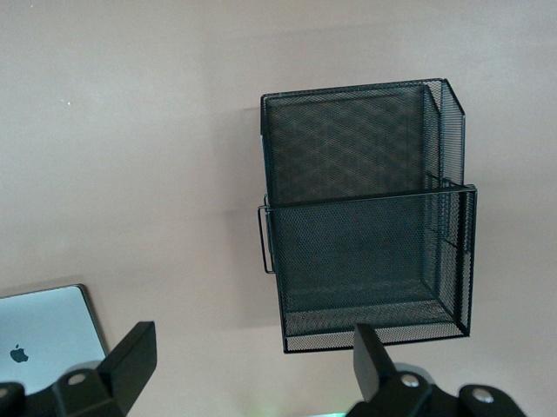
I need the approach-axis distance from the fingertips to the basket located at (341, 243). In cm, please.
39.3 cm ahead.
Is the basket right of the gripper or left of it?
Hmm, right.
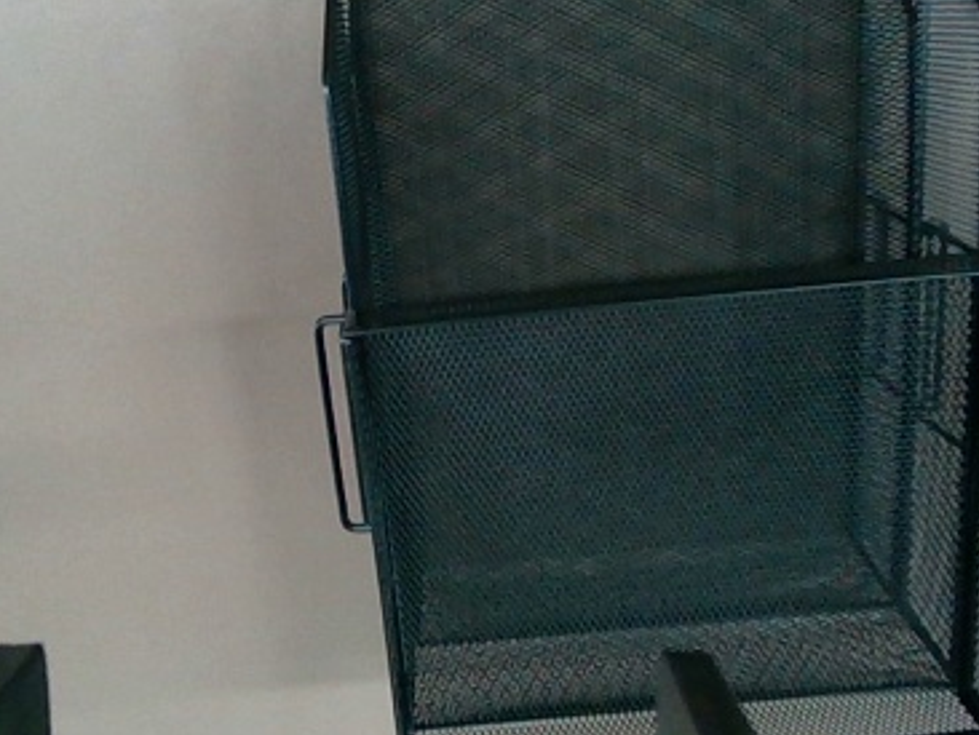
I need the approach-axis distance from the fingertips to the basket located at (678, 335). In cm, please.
36.2 cm ahead.
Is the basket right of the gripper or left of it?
Hmm, right.
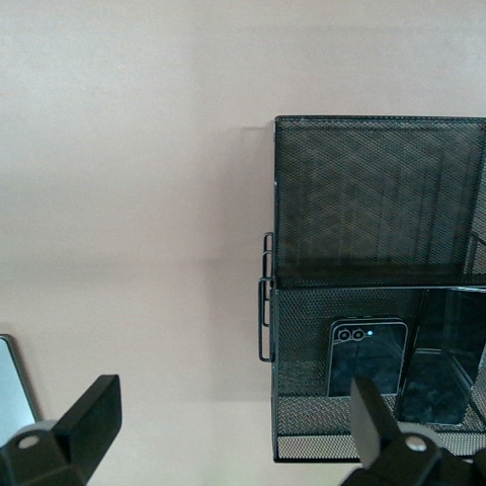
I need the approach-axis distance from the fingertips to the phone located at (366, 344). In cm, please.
19.5 cm ahead.
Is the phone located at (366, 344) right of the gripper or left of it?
Hmm, right.
